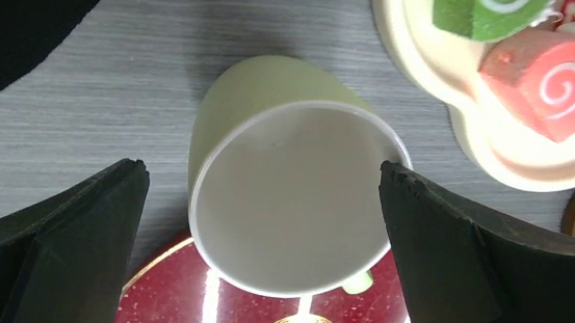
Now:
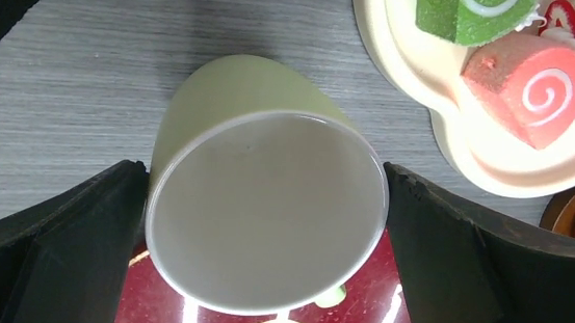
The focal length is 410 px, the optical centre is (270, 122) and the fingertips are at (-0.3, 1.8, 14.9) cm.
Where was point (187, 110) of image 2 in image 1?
[220, 107]
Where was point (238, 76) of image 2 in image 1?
[266, 74]
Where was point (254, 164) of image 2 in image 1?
[283, 156]
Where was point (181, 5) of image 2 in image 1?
[210, 10]
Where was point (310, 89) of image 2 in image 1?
[334, 85]
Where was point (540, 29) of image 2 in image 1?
[555, 24]
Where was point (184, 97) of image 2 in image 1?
[215, 95]
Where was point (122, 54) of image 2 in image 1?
[155, 57]
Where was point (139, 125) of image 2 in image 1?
[170, 124]
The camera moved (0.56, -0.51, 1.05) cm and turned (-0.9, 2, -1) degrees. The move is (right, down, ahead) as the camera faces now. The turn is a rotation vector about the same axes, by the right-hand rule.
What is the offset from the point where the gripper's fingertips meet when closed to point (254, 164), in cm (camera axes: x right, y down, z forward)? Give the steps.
In image 1: (283, 156)
Lens distortion: small
Corrected for the turn = (283, 156) rotated by (0.9, -2, 1) degrees = (268, 150)
Shift in x = 268 - 254 = 14 px
Pixels from centre = 268 - 270 = -2 px
Depth = (focal length * move right - pixels from centre * move ahead) / shift = (410 * 0.56 - (-2) * 1.05) / 14 = (229.6 - (-2.1)) / 14 = 231.7 / 14 = 16.6 cm
Right of the camera = (x - centre x) * depth / focal length = (254 - 270) * 16.6 / 410 = -0.6 cm
Down from the camera = (y - centre y) * depth / focal length = (164 - 122) * 16.6 / 410 = 1.7 cm
Offset = (right, down, depth) - fingertips = (-0.6, 1.7, 16.6) - (-0.3, 1.8, 14.9) = (-0.3, -0.1, 1.7) cm
Between the fingers? maybe
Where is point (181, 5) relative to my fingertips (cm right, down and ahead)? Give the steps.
In image 1: (210, 10)
Lens distortion: small
Corrected for the turn = (210, 10) rotated by (0.9, -2, 1) degrees = (197, 1)
Shift in x = 197 - 181 = 16 px
Pixels from centre = 197 - 270 = -73 px
Depth = (focal length * move right - pixels from centre * move ahead) / shift = (410 * 0.56 - (-73) * 1.05) / 16 = (229.6 - (-76.65)) / 16 = 306.25 / 16 = 19.1 cm
Right of the camera = (x - centre x) * depth / focal length = (181 - 270) * 19.1 / 410 = -4.1 cm
Down from the camera = (y - centre y) * depth / focal length = (5 - 122) * 19.1 / 410 = -5.5 cm
Offset = (right, down, depth) - fingertips = (-4.1, -5.5, 19.1) - (-0.3, 1.8, 14.9) = (-3.8, -7.3, 4.2) cm
Between the fingers? no
